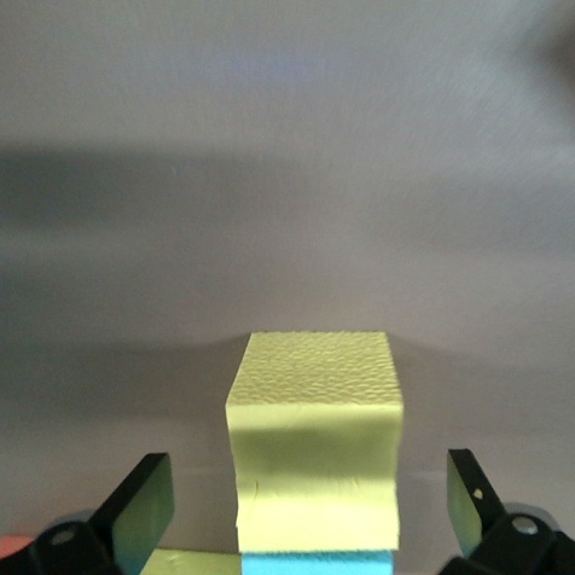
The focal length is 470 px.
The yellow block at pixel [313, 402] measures 5 centimeters across.
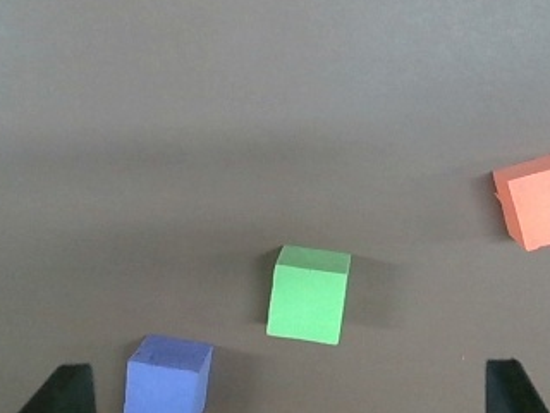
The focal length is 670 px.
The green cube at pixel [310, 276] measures 6 centimeters across.
